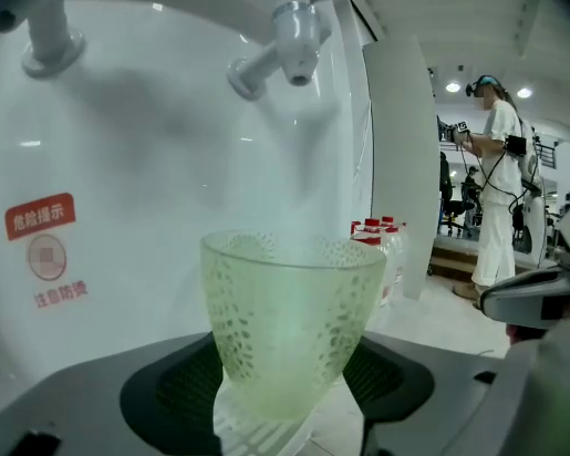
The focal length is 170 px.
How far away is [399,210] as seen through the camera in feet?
3.095

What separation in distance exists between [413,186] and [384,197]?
19.1 cm

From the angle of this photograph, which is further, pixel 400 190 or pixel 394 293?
pixel 400 190

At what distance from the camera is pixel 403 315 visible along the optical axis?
747mm

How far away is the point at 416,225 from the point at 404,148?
0.474 meters

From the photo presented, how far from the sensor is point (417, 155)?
825 millimetres

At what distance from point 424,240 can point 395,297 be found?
0.393 m

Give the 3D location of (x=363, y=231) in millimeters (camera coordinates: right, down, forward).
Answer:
(337, 13, 680)

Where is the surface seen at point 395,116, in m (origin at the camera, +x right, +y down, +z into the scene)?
(0.698, -0.720, 0.862)

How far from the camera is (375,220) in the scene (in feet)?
2.190

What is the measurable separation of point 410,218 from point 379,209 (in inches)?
8.02

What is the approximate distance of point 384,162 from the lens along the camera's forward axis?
961 mm

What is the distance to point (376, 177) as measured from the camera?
1008 millimetres

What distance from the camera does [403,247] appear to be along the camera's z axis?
32.09 inches

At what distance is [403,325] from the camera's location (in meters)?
0.672
